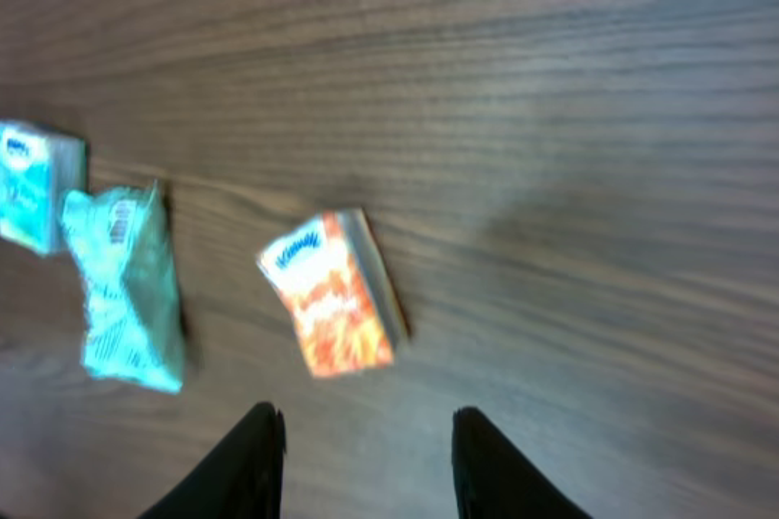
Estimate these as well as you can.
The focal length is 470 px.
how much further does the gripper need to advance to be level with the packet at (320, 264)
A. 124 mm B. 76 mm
A
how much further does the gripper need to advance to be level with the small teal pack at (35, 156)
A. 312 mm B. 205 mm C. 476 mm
B
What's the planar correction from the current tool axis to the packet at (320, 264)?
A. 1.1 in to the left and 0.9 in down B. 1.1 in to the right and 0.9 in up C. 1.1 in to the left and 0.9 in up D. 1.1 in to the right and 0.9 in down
A
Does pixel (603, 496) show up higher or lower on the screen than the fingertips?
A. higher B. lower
B
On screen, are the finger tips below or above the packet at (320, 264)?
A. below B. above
A
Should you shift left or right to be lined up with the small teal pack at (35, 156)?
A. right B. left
B
